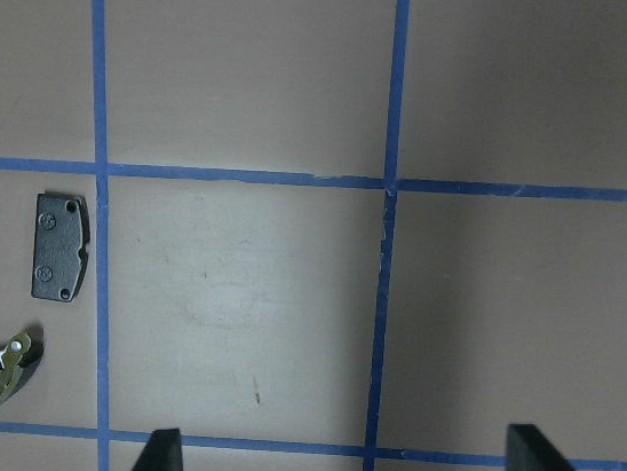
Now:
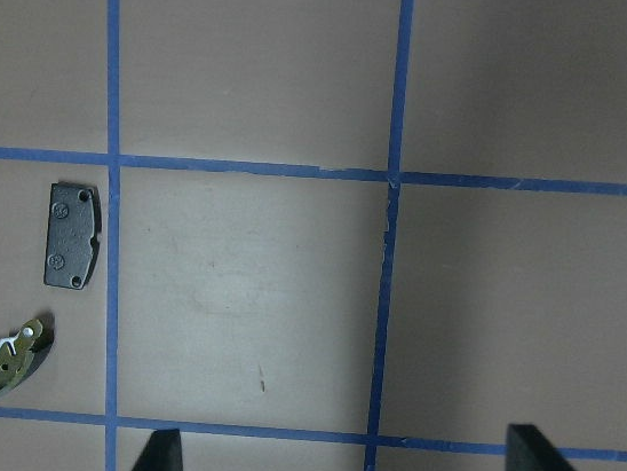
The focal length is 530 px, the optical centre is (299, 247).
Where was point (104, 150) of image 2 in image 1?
[92, 159]
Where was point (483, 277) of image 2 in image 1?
[483, 287]
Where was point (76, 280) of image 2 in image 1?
[64, 292]
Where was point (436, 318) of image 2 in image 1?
[435, 328]
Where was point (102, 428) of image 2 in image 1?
[94, 441]
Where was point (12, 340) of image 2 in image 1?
[0, 354]
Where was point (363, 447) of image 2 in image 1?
[361, 459]
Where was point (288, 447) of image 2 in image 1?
[285, 460]
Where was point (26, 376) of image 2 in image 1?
[15, 390]
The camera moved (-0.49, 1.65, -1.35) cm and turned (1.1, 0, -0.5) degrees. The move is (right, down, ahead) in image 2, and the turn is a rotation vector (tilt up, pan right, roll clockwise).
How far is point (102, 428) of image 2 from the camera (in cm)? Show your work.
Same point in image 1: (94, 441)
Lens distortion: small
With the camera's turn undone = (94, 441) rotated by (-1.1, 0, 0.5) degrees = (91, 451)
Disparity in y = 451 - 428 = 23 px
Pixels from centre = 451 - 247 = 204 px
Depth = (focal length × move down - pixels from centre × move ahead) / disparity = (530 × 1.65 - 204 × (-1.35)) / 23 = (874.5 - (-275.4)) / 23 = 1149.9 / 23 = 50.0 cm
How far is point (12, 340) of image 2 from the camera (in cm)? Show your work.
Same point in image 1: (0, 354)
Lens distortion: small
With the camera's turn undone = (0, 354) rotated by (-1.1, 0, 0.5) degrees = (-2, 362)
Disparity in y = 362 - 340 = 22 px
Pixels from centre = 362 - 247 = 115 px
Depth = (focal length × move down - pixels from centre × move ahead) / disparity = (530 × 1.65 - 115 × (-1.35)) / 22 = (874.5 - (-155.25)) / 22 = 1029.75 / 22 = 46.8 cm
